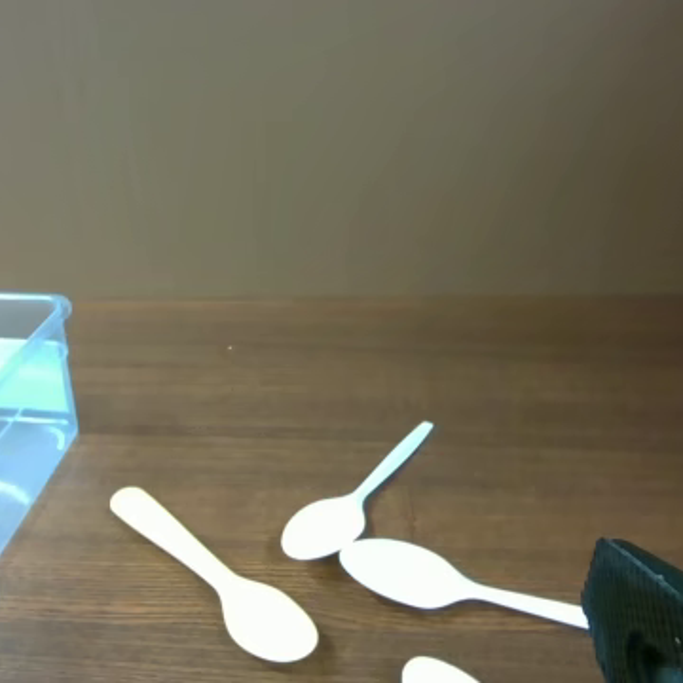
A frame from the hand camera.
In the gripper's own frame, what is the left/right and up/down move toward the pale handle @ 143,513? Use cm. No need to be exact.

Left: 9cm and down: 17cm.

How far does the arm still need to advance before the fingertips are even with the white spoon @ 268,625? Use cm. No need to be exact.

About 14cm.

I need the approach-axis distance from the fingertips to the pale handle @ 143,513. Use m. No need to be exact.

About 0.21m.

